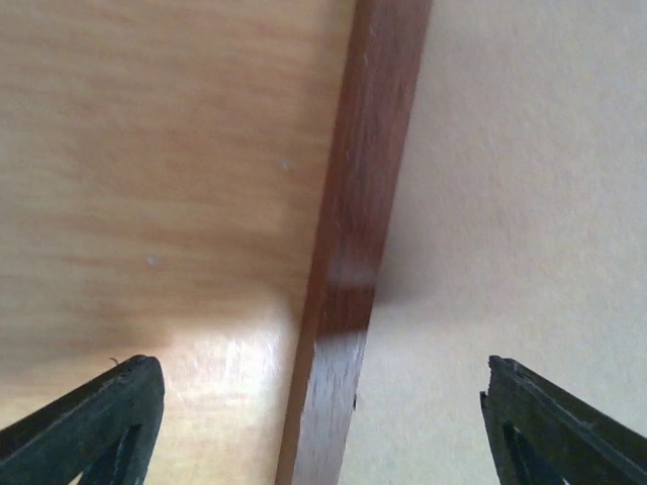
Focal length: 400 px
distance camera the point at (70, 328)
A rough figure will do. Tell me briefly.
=> Seen from the camera, the point at (70, 328) lies at a depth of 4 inches.
distance camera the point at (97, 444)
A rough figure will do. Tell me briefly.
=> Seen from the camera, the point at (97, 444) lies at a depth of 3 inches.
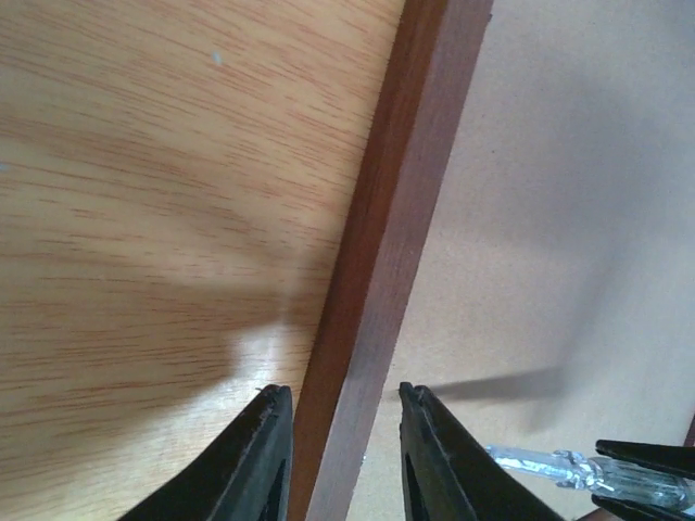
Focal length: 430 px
distance camera the point at (258, 369)
A rough figure will do. Tell me briefly.
=> Seen from the camera, the point at (258, 369) lies at a depth of 4 inches.
distance camera the point at (595, 152)
A rough figure will do. Tell me briefly.
=> Seen from the camera, the point at (595, 152) lies at a depth of 7 inches.
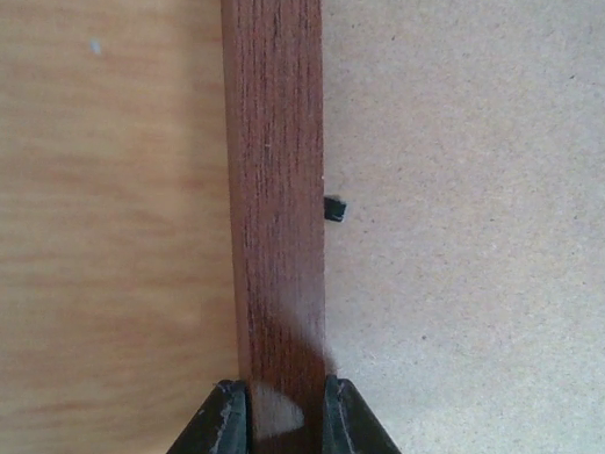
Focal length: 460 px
distance camera the point at (172, 384)
A rough figure will do. Tell me briefly.
=> Seen from the camera, the point at (172, 384) lies at a depth of 4 inches.
distance camera the point at (292, 239)
A rough figure will do. Tell me briefly.
=> Seen from the camera, the point at (292, 239) lies at a depth of 3 inches.
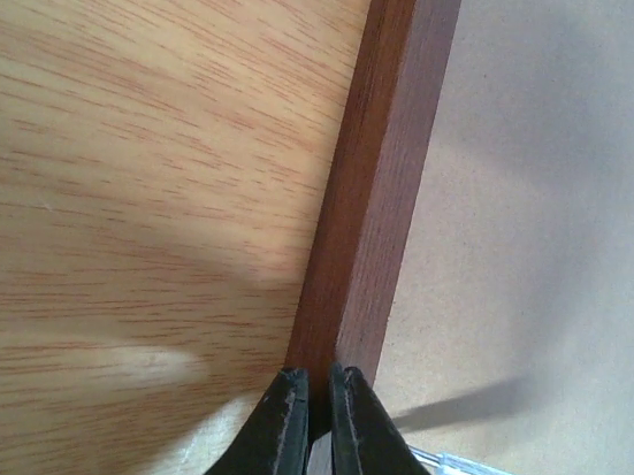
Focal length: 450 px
distance camera the point at (495, 334)
A rough figure will do. Tell me briefly.
=> Seen from the camera, the point at (495, 334) lies at a depth of 6 inches.
distance camera the point at (250, 221)
A rough figure will do. Tell me briefly.
=> Seen from the camera, the point at (250, 221) lies at a depth of 4 inches.
